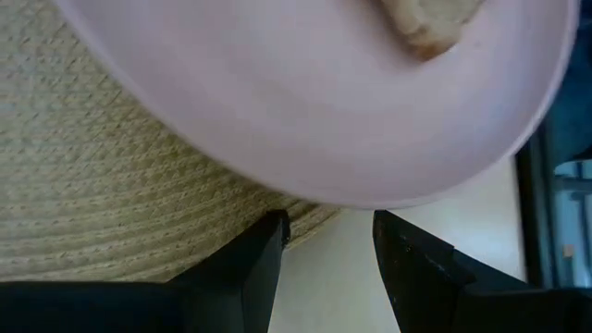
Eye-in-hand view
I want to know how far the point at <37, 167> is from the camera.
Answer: 0.085 m
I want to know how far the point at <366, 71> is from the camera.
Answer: 0.120 m
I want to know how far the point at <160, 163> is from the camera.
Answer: 0.097 m
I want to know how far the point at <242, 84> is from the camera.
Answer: 0.099 m
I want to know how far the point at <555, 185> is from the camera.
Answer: 0.173 m
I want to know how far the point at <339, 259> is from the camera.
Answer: 0.122 m
